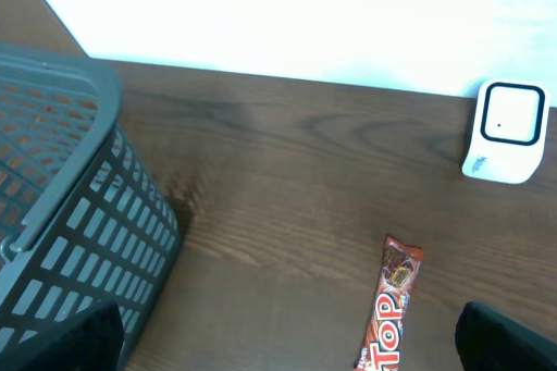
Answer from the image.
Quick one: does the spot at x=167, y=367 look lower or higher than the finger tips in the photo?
lower
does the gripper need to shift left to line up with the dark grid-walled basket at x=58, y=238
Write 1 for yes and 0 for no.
1
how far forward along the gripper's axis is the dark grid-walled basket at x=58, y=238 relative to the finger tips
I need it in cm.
16.3 cm
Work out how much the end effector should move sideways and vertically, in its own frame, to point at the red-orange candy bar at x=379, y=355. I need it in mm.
109 mm right, then 277 mm down
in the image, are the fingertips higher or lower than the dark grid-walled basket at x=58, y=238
lower
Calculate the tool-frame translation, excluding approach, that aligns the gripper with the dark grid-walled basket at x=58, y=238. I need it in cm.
18.0 cm left, then 8.0 cm down
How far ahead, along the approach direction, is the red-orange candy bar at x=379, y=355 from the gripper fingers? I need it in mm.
219 mm
